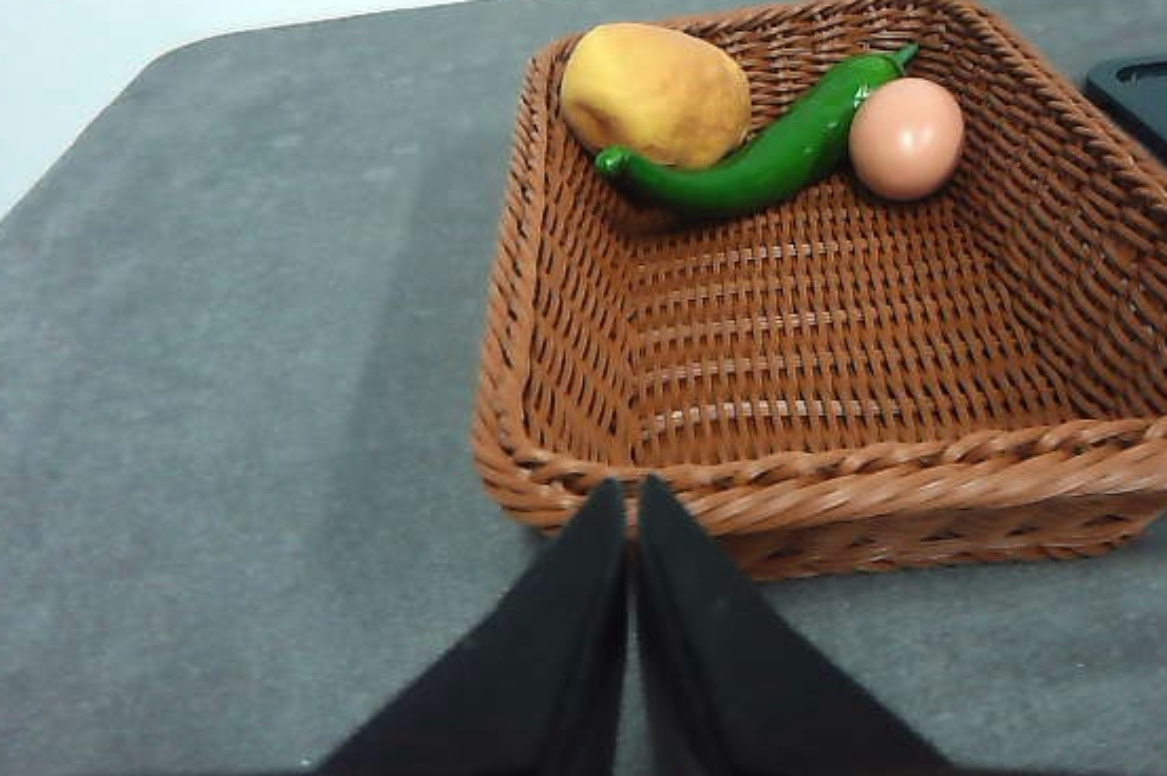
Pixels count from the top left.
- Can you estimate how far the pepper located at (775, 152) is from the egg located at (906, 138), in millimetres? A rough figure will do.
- roughly 50 millimetres
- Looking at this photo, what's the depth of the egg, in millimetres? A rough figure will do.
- The depth is 356 millimetres.
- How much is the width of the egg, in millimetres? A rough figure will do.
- Looks like 42 millimetres.
